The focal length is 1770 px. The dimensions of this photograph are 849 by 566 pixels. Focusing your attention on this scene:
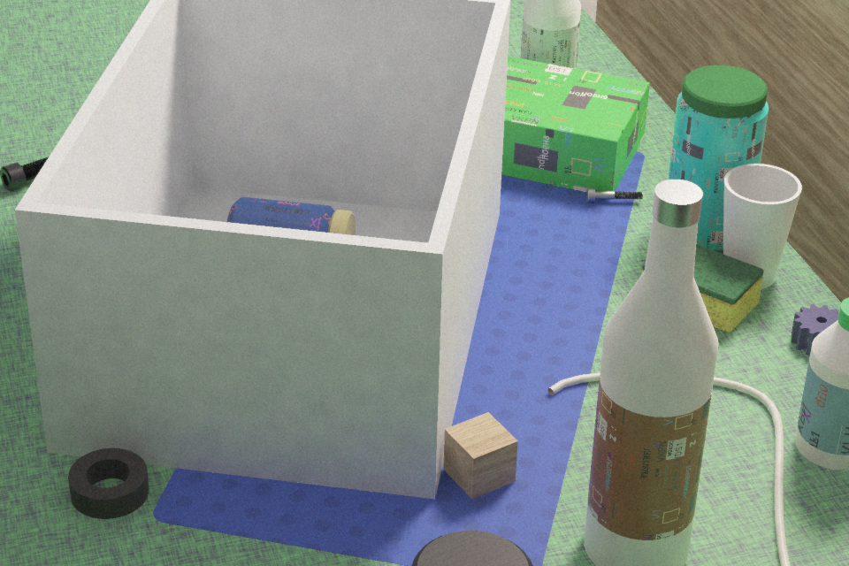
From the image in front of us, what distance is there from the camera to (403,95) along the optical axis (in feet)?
5.17

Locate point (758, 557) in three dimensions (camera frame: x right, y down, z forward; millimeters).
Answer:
(240, 198, 1275)

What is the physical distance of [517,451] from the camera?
1.37 metres

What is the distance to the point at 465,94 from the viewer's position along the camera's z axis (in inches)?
61.61

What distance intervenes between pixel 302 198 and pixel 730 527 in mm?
553

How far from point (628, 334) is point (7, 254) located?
65.9cm

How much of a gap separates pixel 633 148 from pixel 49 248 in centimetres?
67.9

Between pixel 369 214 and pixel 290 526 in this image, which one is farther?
pixel 369 214

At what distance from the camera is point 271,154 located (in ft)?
5.35

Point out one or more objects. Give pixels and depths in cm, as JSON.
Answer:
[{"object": "jar", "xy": [716, 137], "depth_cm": 152.7}, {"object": "bolt", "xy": [611, 195], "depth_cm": 165.7}]

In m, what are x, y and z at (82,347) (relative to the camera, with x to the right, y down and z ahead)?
(-0.249, 0.047, 1.289)

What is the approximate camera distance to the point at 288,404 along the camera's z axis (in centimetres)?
128.9

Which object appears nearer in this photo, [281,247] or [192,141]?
[281,247]

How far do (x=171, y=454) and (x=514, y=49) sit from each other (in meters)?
0.75

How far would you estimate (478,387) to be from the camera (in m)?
1.43

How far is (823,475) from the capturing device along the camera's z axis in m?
1.35

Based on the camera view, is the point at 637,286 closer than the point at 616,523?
Yes

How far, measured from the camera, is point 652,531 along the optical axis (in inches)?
48.24
